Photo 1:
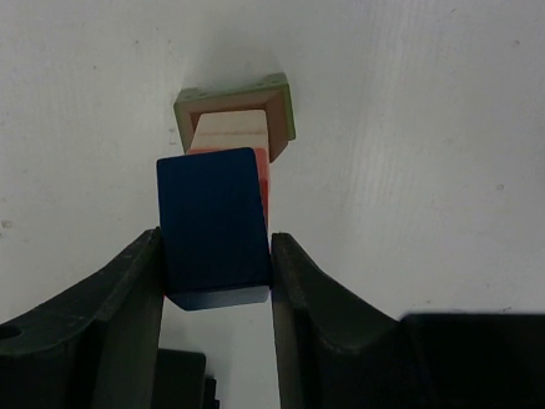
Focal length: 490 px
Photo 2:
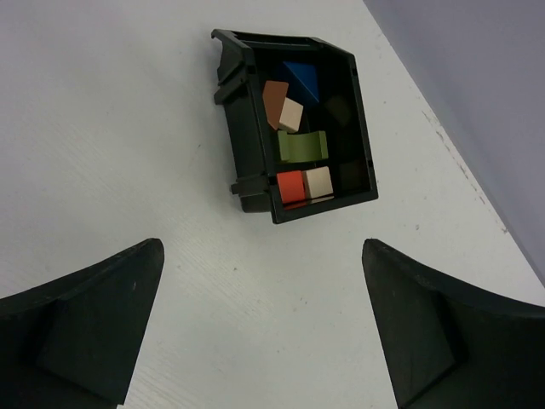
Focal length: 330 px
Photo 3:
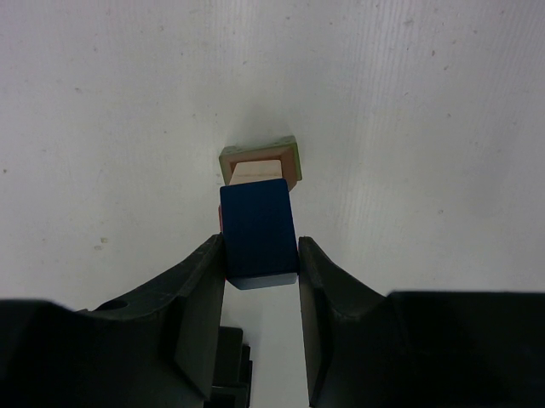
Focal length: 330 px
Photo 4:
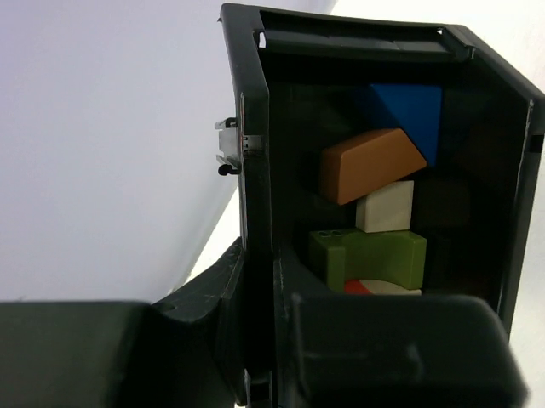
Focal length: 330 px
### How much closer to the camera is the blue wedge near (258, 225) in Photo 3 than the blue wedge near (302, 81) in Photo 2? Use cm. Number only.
20.1

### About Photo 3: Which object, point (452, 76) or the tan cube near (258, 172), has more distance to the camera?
point (452, 76)

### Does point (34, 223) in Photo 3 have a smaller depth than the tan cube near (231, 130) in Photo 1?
No.

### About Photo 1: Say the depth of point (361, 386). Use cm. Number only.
5.0

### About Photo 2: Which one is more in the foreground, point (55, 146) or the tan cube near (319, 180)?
point (55, 146)

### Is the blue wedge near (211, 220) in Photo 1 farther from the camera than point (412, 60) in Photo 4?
No.

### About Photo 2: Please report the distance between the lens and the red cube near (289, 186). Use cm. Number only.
32.0

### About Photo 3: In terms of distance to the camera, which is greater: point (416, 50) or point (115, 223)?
point (115, 223)

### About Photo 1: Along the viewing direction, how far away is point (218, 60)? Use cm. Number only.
26.6

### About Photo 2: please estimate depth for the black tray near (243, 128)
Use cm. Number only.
29.6

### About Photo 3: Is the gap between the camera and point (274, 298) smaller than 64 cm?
Yes.

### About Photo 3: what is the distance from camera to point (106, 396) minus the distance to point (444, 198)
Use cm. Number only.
-24.7

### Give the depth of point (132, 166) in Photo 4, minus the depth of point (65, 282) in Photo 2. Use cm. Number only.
39.7

